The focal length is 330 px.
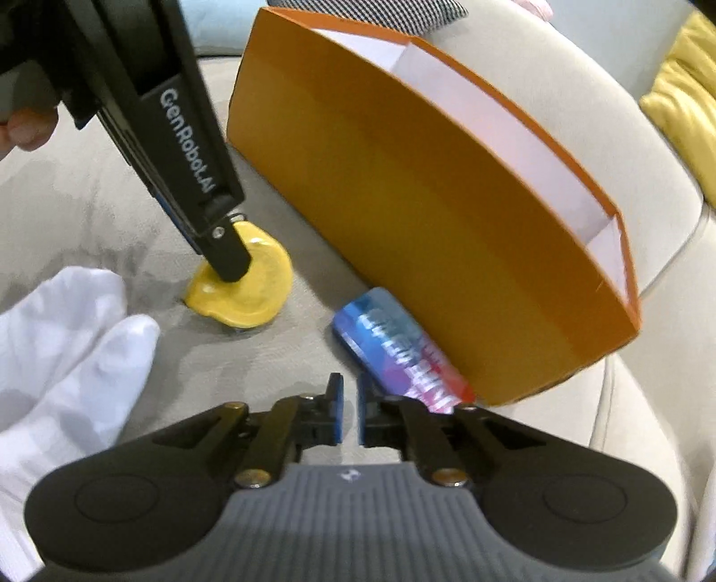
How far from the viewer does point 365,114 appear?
6.19 inches

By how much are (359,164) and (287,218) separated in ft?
0.26

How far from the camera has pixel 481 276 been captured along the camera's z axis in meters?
0.16

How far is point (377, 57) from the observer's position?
0.963 feet

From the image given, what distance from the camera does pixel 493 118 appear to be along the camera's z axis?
279 millimetres

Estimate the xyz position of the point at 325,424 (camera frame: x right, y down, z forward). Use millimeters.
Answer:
(-7, 34, 90)

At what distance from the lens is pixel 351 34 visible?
0.800 ft

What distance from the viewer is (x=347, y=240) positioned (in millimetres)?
218

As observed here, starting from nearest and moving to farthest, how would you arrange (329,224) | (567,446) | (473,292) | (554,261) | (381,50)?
(567,446) < (554,261) < (473,292) < (329,224) < (381,50)

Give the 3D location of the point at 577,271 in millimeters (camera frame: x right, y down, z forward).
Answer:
(101, -14, 124)

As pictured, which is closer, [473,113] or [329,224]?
[329,224]

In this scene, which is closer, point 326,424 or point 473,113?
point 326,424

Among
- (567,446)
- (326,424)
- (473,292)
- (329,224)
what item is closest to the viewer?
(567,446)

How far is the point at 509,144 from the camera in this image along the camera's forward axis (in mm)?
283

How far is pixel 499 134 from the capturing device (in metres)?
0.28

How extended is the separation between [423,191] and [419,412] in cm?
11.3

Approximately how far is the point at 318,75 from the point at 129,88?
12.8cm

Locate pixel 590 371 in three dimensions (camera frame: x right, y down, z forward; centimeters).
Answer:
(26.6, 7.6, 29.4)

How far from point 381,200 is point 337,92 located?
0.07 m

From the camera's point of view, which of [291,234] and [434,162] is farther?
[291,234]

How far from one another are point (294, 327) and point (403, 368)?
6.9cm

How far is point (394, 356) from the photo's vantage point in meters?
0.19

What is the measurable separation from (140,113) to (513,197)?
0.478ft
